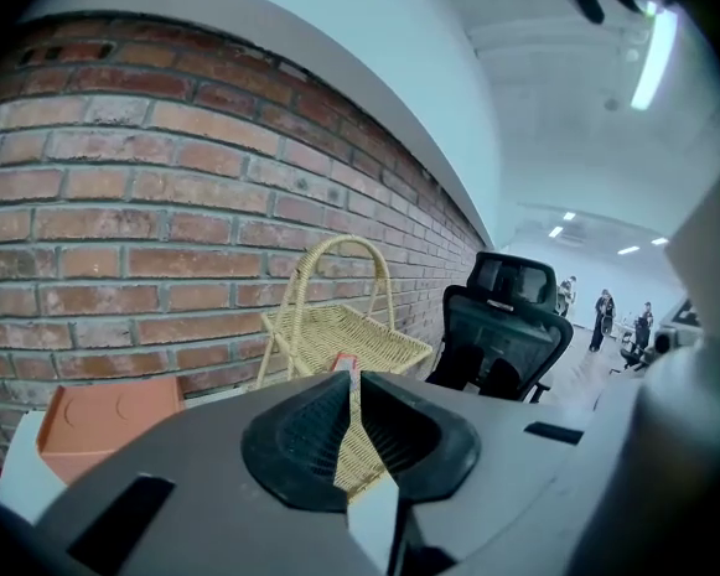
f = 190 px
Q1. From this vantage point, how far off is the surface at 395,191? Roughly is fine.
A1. 57 cm

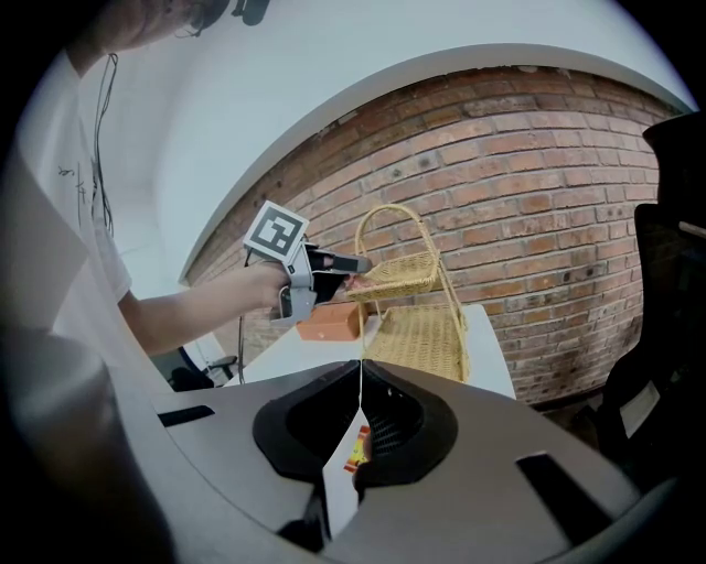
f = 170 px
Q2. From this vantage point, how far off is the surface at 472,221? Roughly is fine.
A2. 40 cm

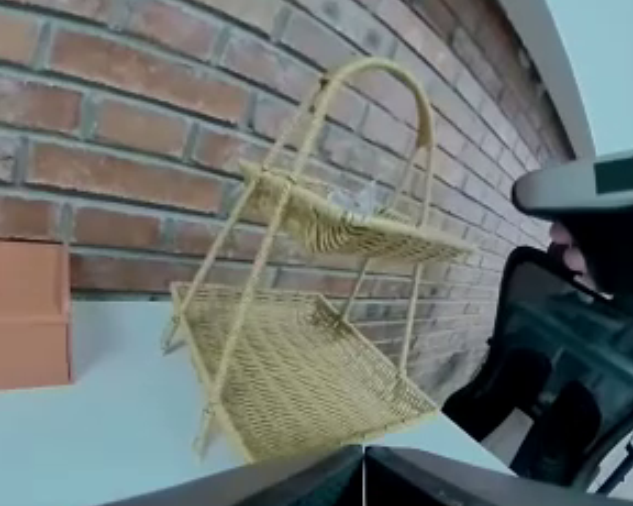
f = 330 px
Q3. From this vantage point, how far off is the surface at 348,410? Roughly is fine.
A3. 32 cm

